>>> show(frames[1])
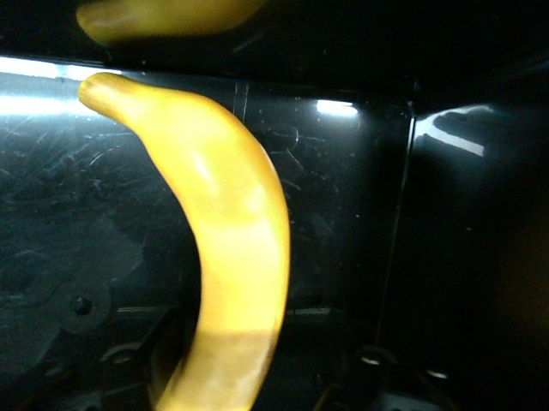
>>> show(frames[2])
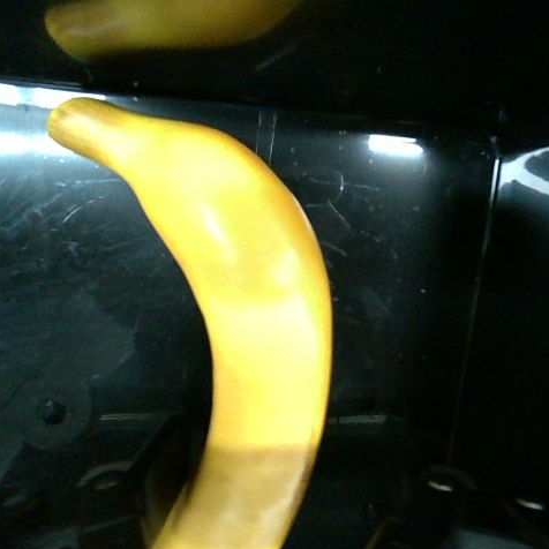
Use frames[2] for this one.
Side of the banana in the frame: left.
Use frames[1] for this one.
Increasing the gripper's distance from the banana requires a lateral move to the right.
